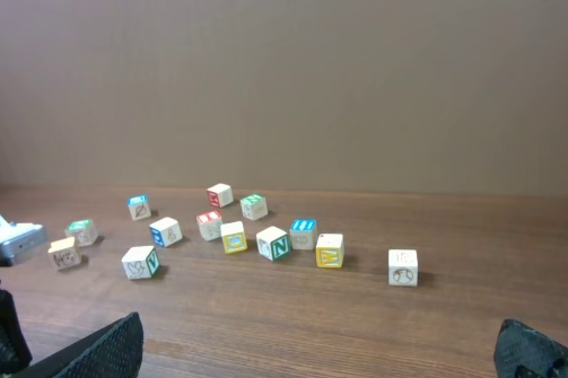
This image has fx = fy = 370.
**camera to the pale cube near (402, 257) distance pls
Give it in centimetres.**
39.8cm

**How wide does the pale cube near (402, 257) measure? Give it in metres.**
0.030m

